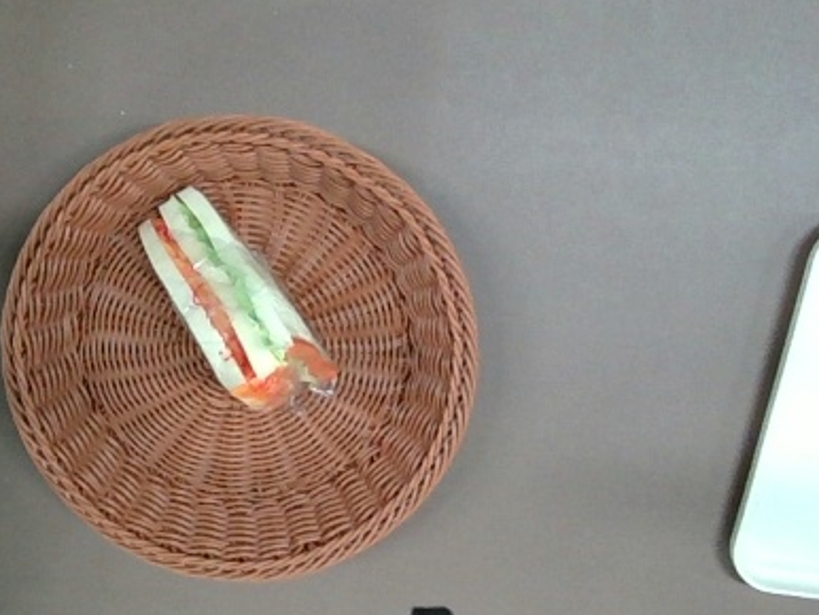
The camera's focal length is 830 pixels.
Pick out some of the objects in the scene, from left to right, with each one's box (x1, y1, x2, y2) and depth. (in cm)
round brown wicker basket: [2, 117, 477, 579], 55.7 cm
wrapped sandwich: [140, 189, 339, 409], 44.4 cm

